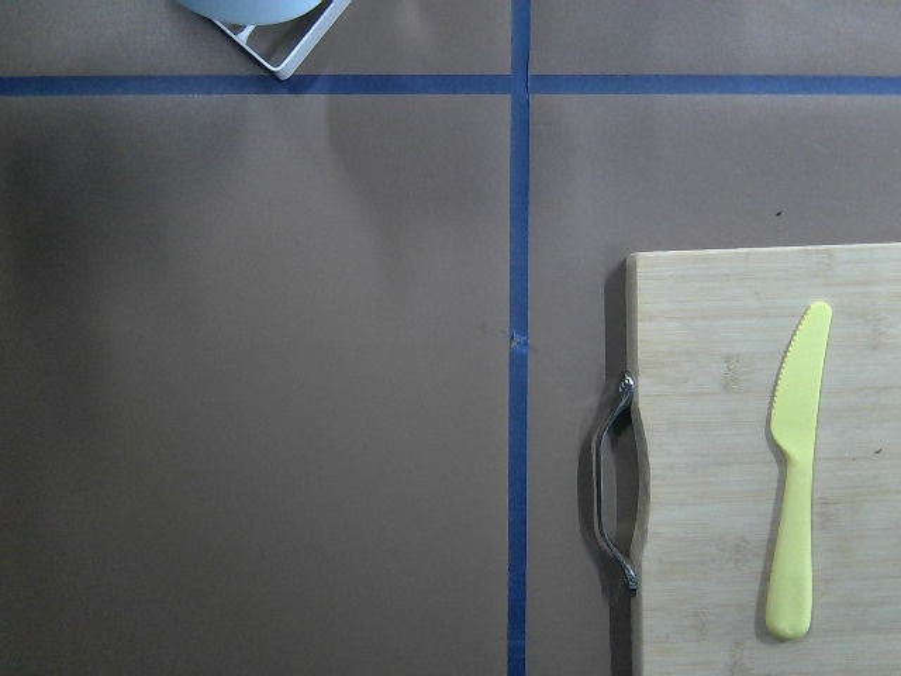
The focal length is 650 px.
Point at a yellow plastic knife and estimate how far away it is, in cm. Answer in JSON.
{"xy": [796, 395], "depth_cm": 33.8}
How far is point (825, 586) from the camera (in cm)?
34.4
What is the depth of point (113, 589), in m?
0.353
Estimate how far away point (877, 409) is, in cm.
33.9
